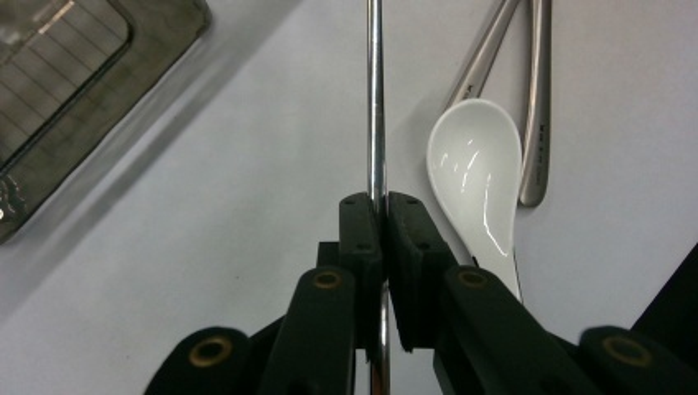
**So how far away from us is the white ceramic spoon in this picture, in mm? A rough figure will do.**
Around 158mm

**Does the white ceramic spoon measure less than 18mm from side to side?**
No

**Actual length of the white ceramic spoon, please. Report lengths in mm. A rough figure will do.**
Around 68mm

